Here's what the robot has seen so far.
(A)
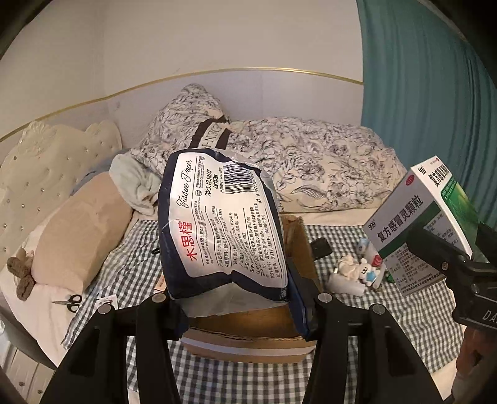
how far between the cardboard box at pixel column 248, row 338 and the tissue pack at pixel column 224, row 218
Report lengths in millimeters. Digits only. 178
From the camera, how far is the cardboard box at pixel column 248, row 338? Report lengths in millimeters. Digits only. 200
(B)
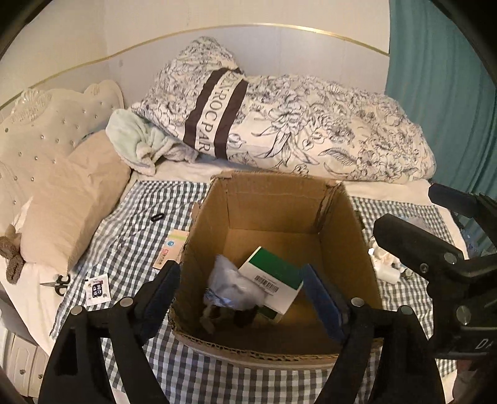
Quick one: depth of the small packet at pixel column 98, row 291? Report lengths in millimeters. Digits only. 286
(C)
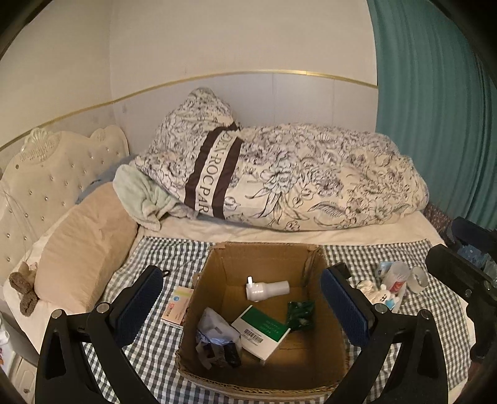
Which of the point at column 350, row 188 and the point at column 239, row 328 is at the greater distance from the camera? point at column 350, row 188
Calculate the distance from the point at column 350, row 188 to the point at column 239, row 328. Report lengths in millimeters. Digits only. 560
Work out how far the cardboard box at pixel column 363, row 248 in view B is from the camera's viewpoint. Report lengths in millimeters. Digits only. 212
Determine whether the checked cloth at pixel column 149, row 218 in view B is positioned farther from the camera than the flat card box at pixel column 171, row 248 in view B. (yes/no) Yes
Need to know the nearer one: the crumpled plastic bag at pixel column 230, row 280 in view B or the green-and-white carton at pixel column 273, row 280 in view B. crumpled plastic bag
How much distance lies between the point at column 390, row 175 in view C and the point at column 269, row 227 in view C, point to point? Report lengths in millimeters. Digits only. 554
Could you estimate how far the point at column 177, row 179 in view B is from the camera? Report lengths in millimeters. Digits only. 582
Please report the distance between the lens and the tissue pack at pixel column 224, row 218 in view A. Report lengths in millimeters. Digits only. 112
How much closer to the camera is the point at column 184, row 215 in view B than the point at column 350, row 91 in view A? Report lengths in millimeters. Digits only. 507
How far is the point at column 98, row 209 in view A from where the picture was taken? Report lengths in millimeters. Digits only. 547
